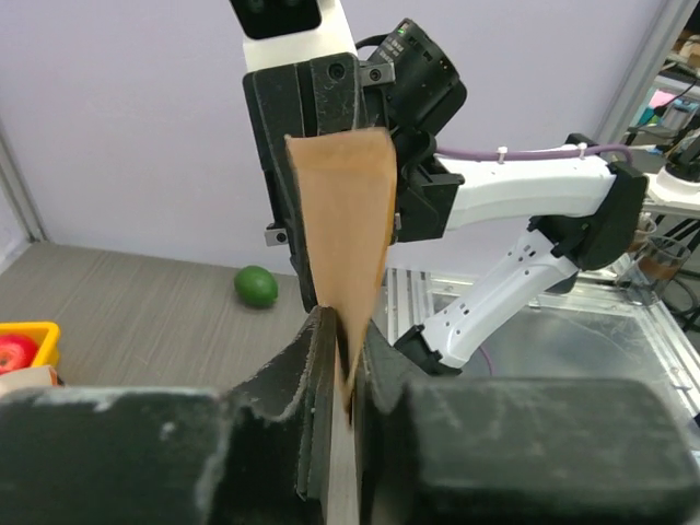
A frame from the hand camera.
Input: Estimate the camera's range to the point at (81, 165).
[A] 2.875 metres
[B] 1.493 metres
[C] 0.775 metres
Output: C
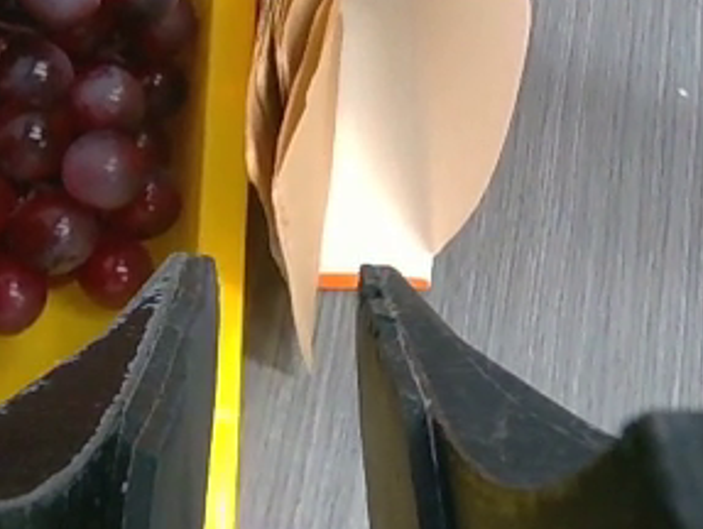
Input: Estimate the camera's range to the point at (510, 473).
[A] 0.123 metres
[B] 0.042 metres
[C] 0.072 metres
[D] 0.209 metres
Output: C
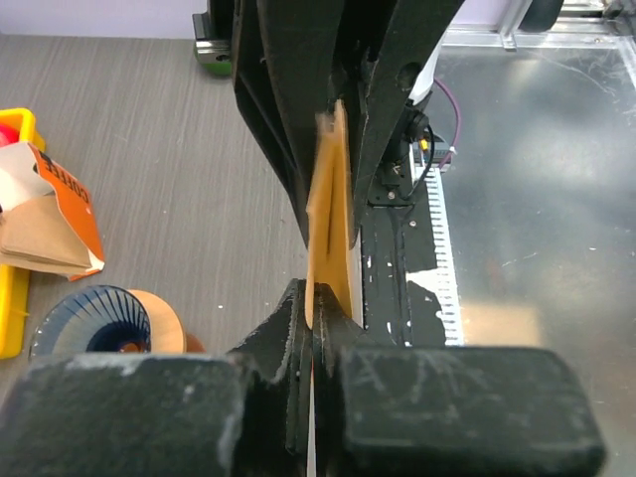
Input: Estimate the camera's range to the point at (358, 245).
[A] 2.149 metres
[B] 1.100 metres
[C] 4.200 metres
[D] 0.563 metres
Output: D
